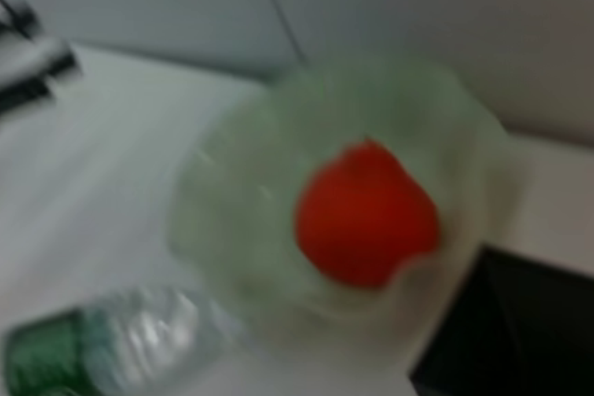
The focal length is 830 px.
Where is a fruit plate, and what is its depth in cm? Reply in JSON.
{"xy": [242, 182], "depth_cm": 60.6}
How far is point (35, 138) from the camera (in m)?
0.82
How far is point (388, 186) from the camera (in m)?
0.49
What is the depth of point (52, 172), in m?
0.76
